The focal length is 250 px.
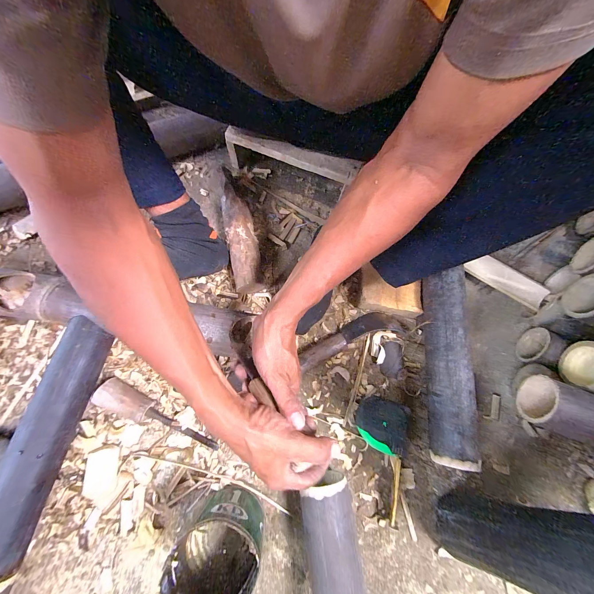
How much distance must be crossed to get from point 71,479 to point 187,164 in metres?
0.629

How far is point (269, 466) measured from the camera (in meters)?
0.254

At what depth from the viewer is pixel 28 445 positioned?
0.340 meters

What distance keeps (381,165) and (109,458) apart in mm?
552

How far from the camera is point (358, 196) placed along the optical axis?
273 mm

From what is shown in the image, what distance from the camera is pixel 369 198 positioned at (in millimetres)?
263

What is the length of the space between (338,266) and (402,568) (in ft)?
1.457

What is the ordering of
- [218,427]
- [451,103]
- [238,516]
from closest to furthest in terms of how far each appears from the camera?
[451,103] → [218,427] → [238,516]

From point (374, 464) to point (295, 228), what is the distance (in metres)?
0.466

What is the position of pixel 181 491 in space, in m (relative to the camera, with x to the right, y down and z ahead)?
(-0.180, 0.303, 0.393)

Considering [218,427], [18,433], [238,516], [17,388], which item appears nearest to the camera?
[218,427]

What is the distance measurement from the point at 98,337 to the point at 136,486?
23.5 cm

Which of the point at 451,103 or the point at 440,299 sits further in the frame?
the point at 440,299

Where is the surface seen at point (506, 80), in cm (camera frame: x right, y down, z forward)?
(13.5, -14.0, 16.3)

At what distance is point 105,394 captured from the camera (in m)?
0.385

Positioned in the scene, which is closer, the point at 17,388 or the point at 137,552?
the point at 137,552

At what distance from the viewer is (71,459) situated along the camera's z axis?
38.8 cm

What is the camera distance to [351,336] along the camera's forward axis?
479 mm

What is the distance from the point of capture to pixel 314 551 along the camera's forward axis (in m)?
0.319

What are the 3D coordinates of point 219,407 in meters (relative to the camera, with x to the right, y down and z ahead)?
(-0.078, 0.110, 0.253)

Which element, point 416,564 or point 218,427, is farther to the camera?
point 416,564

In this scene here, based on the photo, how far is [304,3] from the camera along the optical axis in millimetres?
152

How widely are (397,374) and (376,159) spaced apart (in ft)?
1.185
